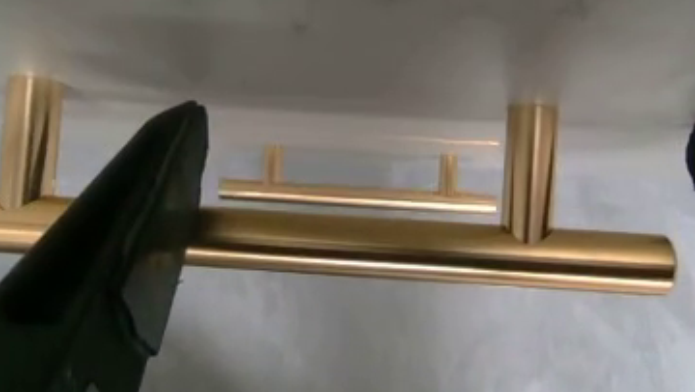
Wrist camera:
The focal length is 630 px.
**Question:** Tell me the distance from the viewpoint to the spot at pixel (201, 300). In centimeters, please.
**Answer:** 50.5 centimeters.

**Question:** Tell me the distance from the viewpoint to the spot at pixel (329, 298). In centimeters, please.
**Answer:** 49.5 centimeters.

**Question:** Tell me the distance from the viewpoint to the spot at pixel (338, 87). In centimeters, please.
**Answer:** 13.2 centimeters.

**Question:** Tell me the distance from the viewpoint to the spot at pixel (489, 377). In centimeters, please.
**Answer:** 48.2 centimeters.

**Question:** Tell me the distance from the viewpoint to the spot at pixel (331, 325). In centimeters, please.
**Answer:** 49.6 centimeters.

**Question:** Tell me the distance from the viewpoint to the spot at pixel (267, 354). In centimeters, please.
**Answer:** 50.3 centimeters.

